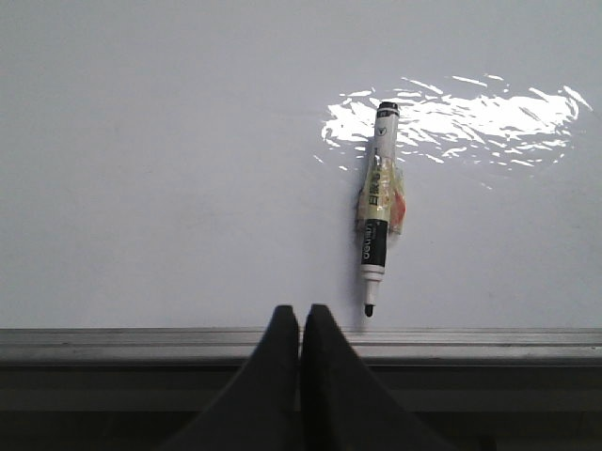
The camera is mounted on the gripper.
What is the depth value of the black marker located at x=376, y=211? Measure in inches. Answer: In camera coordinates, the black marker located at x=376, y=211 has a depth of 11.2 in.
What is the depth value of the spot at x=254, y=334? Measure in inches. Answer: In camera coordinates, the spot at x=254, y=334 has a depth of 11.1 in.
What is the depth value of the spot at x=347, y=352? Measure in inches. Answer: In camera coordinates, the spot at x=347, y=352 has a depth of 3.5 in.
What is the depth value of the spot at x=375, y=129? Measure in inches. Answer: In camera coordinates, the spot at x=375, y=129 has a depth of 11.9 in.
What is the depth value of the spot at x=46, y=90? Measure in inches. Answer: In camera coordinates, the spot at x=46, y=90 has a depth of 13.1 in.
